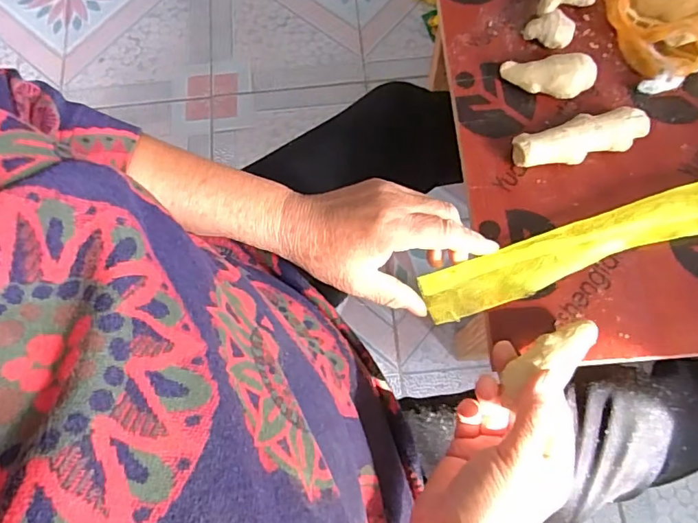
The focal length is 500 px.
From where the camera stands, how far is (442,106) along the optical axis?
1.798ft

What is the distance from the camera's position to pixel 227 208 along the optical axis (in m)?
0.343

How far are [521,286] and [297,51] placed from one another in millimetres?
817

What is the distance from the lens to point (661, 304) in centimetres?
36.9

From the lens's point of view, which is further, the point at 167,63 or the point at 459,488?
the point at 167,63

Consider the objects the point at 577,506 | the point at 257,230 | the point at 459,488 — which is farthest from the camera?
the point at 577,506

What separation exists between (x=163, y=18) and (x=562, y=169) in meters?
0.953

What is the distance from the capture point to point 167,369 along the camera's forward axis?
0.166 metres

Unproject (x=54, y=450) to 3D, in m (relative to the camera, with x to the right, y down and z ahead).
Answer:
(-0.078, 0.050, 0.132)

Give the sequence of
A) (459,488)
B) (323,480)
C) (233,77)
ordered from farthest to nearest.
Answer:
(233,77), (459,488), (323,480)

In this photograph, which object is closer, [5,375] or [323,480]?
[5,375]

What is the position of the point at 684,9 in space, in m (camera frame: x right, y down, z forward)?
(0.281, -0.212, 0.418)

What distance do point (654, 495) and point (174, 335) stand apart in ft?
2.919

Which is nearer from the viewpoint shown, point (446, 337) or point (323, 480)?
point (323, 480)

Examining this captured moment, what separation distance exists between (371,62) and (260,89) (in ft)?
0.769

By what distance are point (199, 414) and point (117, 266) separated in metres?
0.057

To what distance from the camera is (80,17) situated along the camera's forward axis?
1039 mm

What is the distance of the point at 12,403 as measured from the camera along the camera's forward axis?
145 mm

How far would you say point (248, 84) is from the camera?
1.002 metres

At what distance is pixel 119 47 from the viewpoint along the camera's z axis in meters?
1.031

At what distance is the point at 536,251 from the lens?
369 mm

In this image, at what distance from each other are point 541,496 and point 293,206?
0.783 ft

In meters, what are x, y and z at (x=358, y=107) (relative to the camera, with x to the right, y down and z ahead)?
(0.010, -0.173, 0.561)
